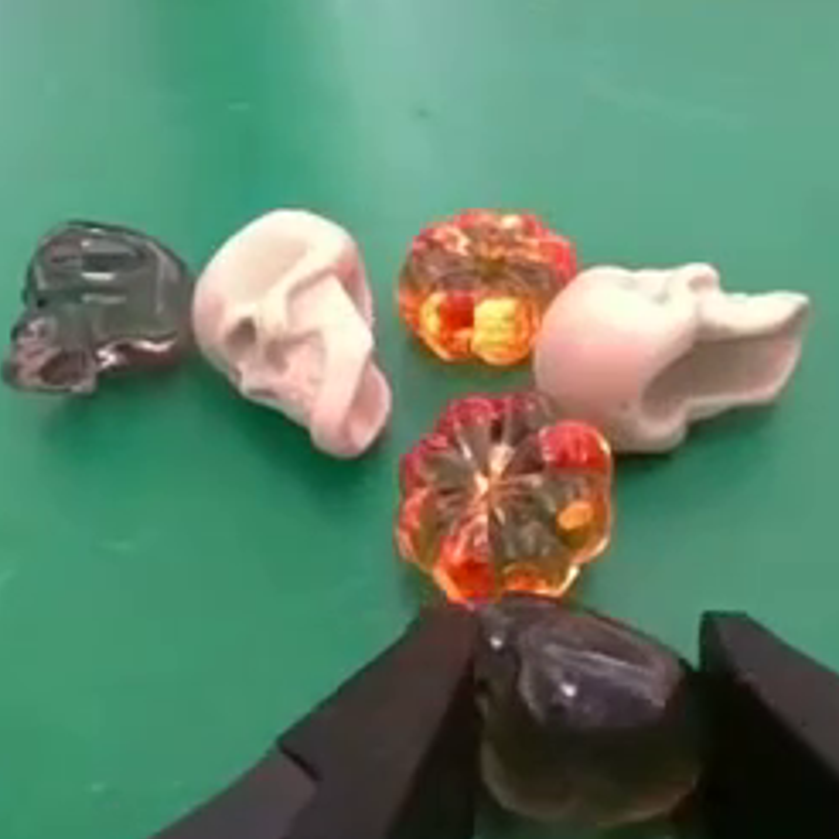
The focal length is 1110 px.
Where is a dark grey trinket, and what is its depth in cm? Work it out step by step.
Pixel: (584, 711)
Opposite edges: (590, 612), (590, 827)
Span in pixels = 827 − 612 = 215 px
Actual span ≈ 1.8 cm
Depth = focal length × actual span ÷ span in pixels = 1110 × 1.8 ÷ 215 = 9.3 cm
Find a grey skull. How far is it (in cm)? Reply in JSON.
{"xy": [93, 305], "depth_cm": 12.8}
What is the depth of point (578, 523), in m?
0.107
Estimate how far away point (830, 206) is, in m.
0.160
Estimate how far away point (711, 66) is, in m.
0.187
